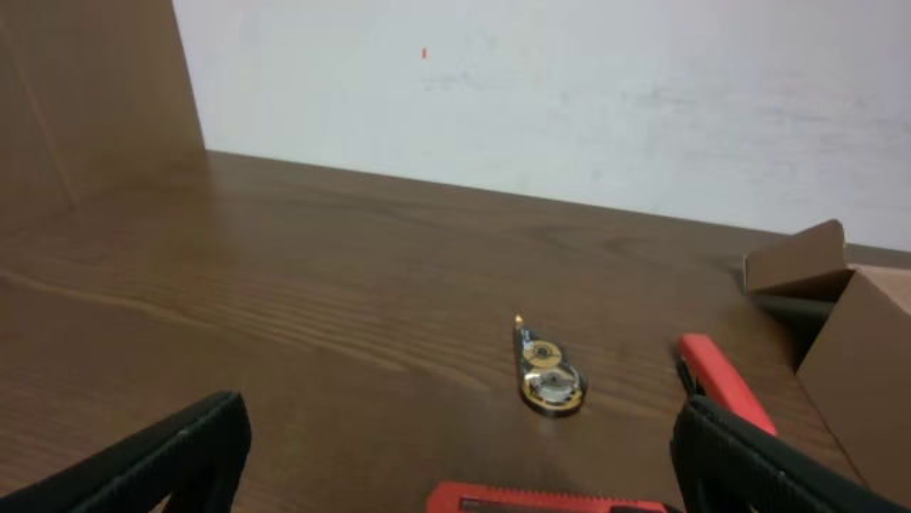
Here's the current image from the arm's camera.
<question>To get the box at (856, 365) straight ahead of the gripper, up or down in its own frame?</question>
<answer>Down</answer>
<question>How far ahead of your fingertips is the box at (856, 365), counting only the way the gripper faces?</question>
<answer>16.5 centimetres</answer>
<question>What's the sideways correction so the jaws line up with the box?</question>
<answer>Right 25.7 centimetres</answer>
